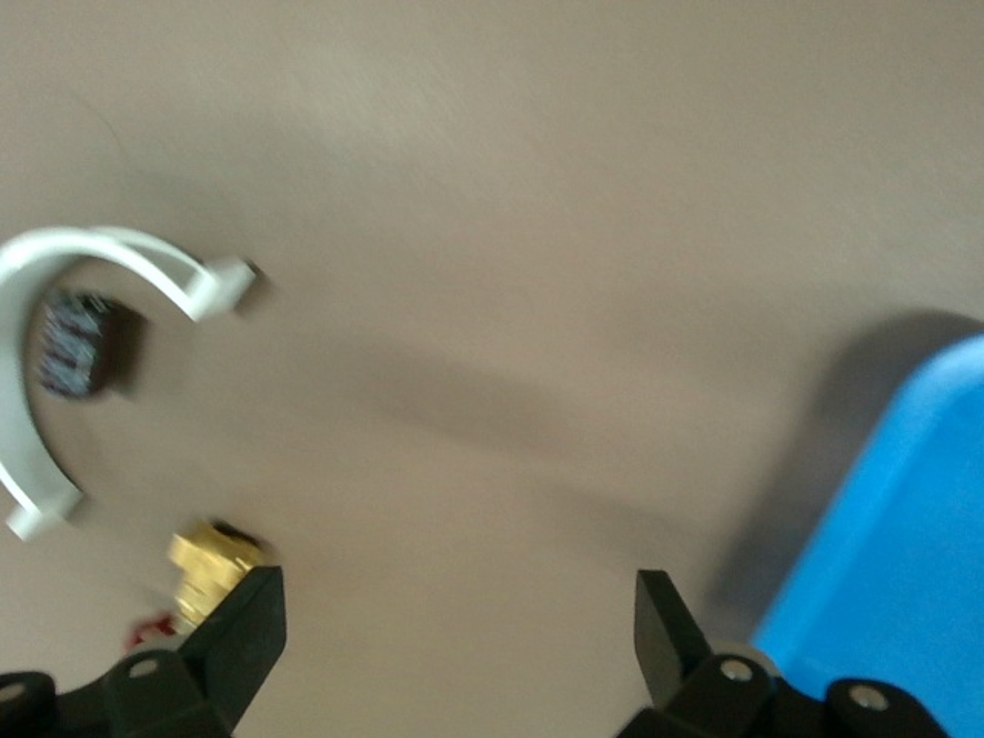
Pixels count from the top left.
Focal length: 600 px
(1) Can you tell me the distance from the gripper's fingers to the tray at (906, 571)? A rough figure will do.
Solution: 19 cm.
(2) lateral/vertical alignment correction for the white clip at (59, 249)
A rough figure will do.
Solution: 19 cm to the left; 11 cm up.
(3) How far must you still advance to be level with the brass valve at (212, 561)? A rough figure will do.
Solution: 12 cm.
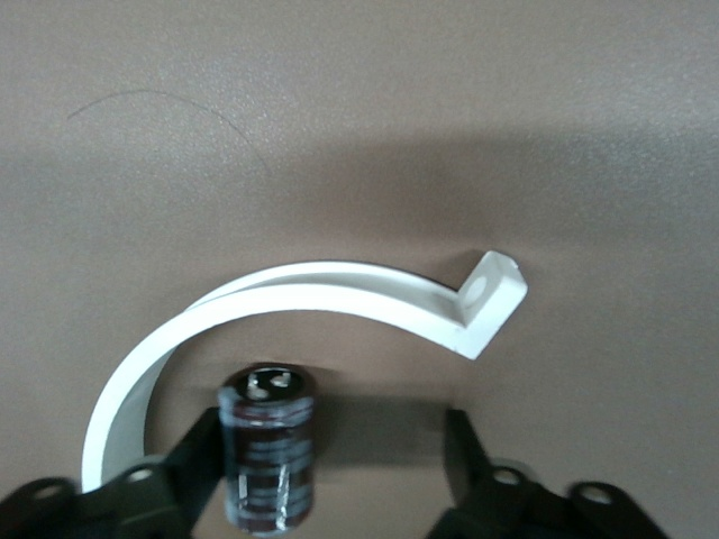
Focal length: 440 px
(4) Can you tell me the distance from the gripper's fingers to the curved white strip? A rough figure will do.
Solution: 7 cm.
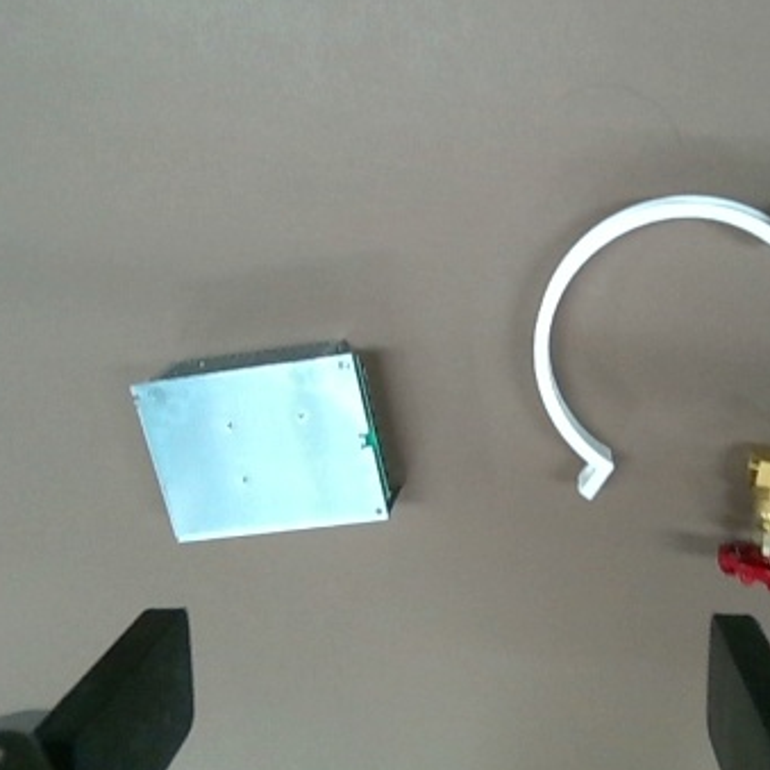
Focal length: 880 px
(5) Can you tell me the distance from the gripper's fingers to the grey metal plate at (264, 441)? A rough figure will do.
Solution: 35 cm.
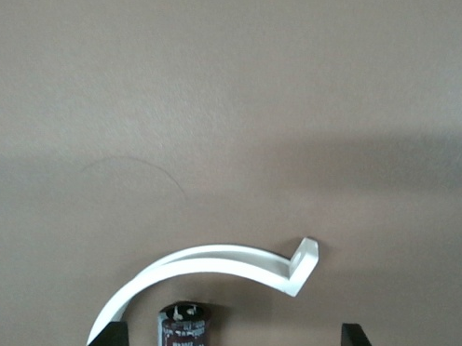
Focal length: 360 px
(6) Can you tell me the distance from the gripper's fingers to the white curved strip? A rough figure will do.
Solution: 5 cm.
